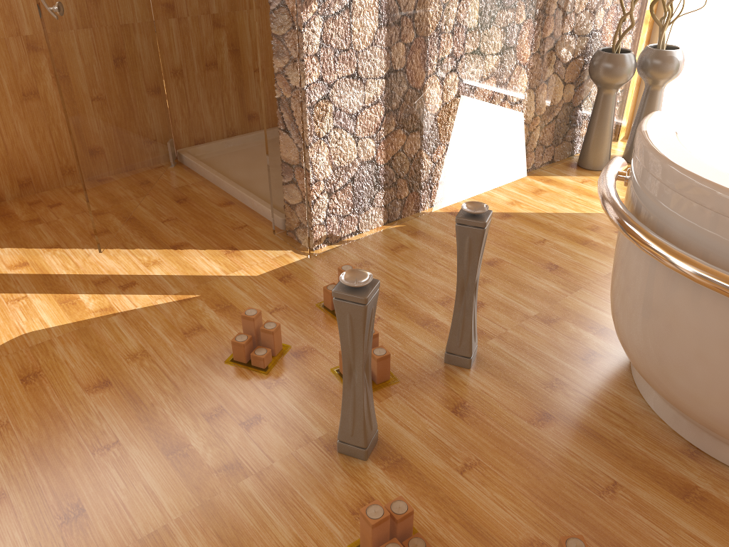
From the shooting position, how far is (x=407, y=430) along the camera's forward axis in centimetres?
157

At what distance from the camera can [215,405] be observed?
165 centimetres

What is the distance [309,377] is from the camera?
174 centimetres

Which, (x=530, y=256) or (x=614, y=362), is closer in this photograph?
(x=614, y=362)

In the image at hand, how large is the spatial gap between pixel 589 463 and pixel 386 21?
1498 mm

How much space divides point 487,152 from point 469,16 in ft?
1.95

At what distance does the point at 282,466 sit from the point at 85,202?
5.88 feet

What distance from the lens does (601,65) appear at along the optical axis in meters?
2.78

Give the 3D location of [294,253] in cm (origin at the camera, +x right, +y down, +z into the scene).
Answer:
(-26, -8, 235)

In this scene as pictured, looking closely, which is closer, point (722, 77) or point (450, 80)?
point (450, 80)

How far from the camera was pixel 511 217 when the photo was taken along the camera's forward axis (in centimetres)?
260

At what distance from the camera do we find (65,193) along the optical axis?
111 inches

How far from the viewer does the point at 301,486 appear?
4.67 ft

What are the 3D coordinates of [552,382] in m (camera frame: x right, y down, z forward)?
(0.51, 0.30, 1.72)

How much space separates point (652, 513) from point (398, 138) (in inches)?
59.3

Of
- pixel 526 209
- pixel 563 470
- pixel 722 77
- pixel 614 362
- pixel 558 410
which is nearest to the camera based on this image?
pixel 563 470

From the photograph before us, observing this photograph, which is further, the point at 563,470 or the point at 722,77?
the point at 722,77

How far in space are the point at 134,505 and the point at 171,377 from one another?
428 millimetres

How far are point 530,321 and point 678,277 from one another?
28.6 inches

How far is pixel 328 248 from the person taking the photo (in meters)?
2.36

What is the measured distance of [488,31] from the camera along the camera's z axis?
2424 mm

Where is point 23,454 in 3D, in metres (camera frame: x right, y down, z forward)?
(-0.81, 0.43, 1.51)

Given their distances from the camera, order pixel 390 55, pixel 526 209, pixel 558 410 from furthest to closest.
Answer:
pixel 526 209
pixel 390 55
pixel 558 410
